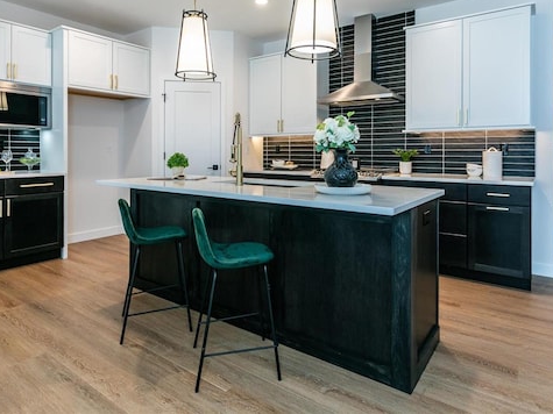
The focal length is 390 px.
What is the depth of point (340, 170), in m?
2.31
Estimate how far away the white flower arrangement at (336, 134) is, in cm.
228.1
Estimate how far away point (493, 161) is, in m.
3.76
